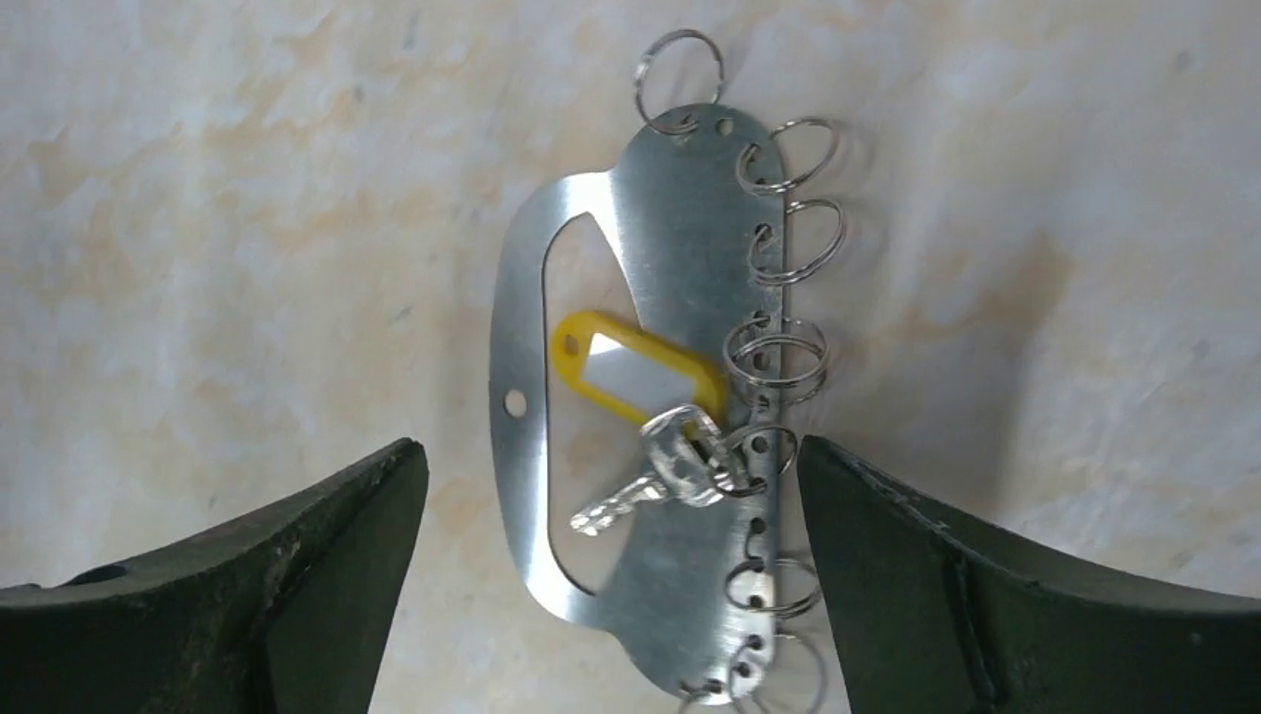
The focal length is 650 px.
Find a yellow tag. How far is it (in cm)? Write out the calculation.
Position in the image: (623, 368)
Edges: (553, 339), (722, 414)
Span in pixels = √((722 − 553)² + (414 − 339)²) = 185 px
True span ≈ 5.0 cm
Distance = focal length × true span ÷ span in pixels = 650 × 5.0 ÷ 185 = 17.6 cm
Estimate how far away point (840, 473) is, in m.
0.121
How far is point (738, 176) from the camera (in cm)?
15.2
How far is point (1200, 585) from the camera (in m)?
0.124
